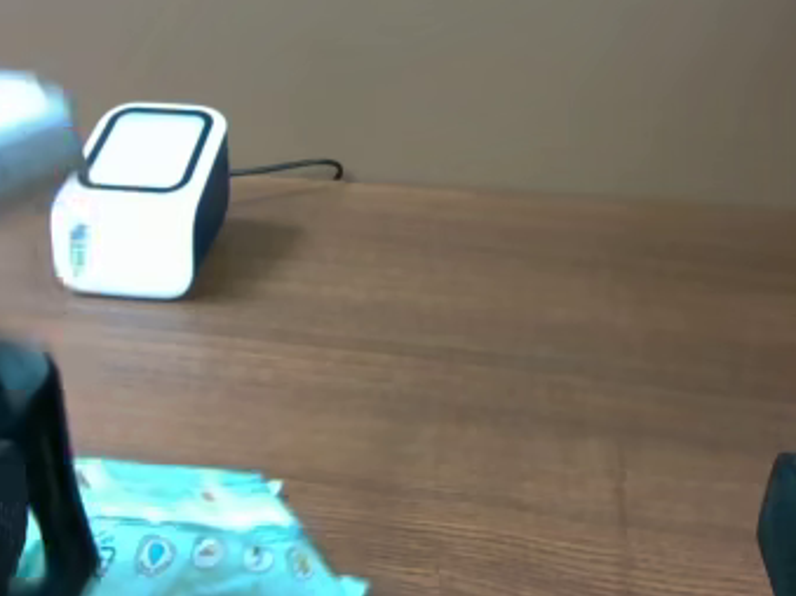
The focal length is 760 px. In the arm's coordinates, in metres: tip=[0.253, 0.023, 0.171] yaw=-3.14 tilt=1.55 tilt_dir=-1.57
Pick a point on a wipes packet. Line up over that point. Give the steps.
Wipes packet: at (210, 564)
Spot straight below the gripper: below the picture
Gap right in the picture ≈ -0.058 m
Gap up in the picture ≈ 0.107 m
Picture right, in the arm's axes = (cos(yaw), sin(yaw)) = (cos(-3.14), sin(-3.14)) = (-1.000, -0.002)
Picture up, in the arm's axes = (-sin(yaw), cos(yaw)) = (0.002, -1.000)
Move = gap right × picture right + gap up × picture up = -0.058 × (-1.000, -0.002) + 0.107 × (0.002, -1.000) = (0.058, -0.107) m
Goal = tip + move = (0.253, 0.023) + (0.058, -0.107) = (0.311, -0.084) m
Length of the move = √(0.058² + (-0.107)²) = 0.122 m
Lined up already (within 0.02 m)? 0.122 ≥ 0.02, so no
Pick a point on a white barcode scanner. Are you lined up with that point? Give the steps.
White barcode scanner: at (144, 200)
Spot straight below the gripper: below the picture
Gap right in the picture ≈ -0.148 m
Gap up in the picture ≈ 0.339 m
Picture right, in the arm's axes = (cos(yaw), sin(yaw)) = (cos(-3.14), sin(-3.14)) = (-1.000, -0.002)
Picture up, in the arm's axes = (-sin(yaw), cos(yaw)) = (0.002, -1.000)
Move = gap right × picture right + gap up × picture up = -0.148 × (-1.000, -0.002) + 0.339 × (0.002, -1.000) = (0.149, -0.339) m
Goal = tip + move = (0.253, 0.023) + (0.149, -0.339) = (0.402, -0.316) m
Length of the move = √(0.149² + (-0.339)²) = 0.370 m
Lined up (within 0.02 m)? 0.370 ≥ 0.02, so no
